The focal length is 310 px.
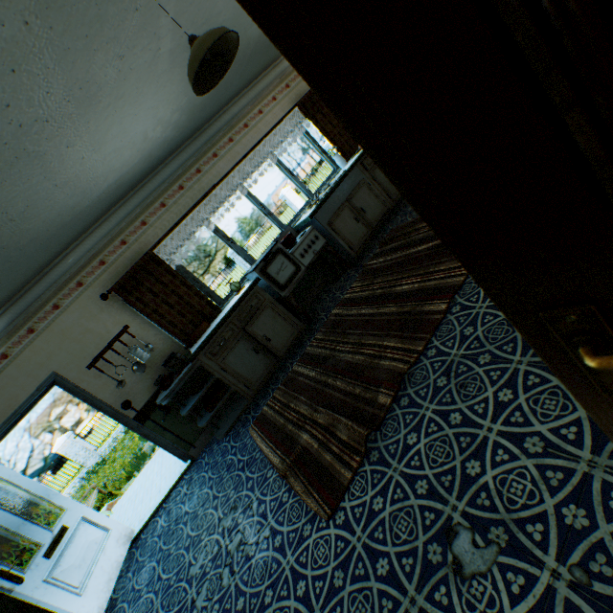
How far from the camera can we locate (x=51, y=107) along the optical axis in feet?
7.22

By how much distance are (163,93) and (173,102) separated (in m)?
0.33

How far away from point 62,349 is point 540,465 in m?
5.09

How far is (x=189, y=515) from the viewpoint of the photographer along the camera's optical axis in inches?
142

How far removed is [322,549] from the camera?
194 centimetres

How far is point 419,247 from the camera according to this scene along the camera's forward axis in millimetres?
3670

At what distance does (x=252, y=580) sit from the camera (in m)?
2.21

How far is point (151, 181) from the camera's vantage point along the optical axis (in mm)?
4543

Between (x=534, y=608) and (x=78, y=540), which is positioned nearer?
(x=534, y=608)

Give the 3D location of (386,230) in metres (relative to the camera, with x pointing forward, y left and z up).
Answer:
(5.14, -1.34, 1.28)

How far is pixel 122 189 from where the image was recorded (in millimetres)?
4082

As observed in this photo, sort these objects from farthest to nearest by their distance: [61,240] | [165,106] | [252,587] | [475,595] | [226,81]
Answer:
[226,81] > [61,240] > [165,106] > [252,587] > [475,595]

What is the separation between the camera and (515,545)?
1264 mm

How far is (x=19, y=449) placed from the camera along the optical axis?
51.4m

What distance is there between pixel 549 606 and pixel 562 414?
0.75m

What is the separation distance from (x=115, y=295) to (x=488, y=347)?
4589 mm

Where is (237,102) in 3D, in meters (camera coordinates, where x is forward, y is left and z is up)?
(5.10, 1.16, 3.40)

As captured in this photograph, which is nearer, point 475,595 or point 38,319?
point 475,595

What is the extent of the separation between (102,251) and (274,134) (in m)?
3.44

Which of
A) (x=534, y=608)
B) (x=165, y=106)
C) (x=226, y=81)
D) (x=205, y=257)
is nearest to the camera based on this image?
(x=534, y=608)

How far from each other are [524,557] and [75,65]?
3729 millimetres

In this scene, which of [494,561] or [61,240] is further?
[61,240]

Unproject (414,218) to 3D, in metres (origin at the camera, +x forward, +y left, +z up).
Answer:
(4.48, -1.57, 1.28)
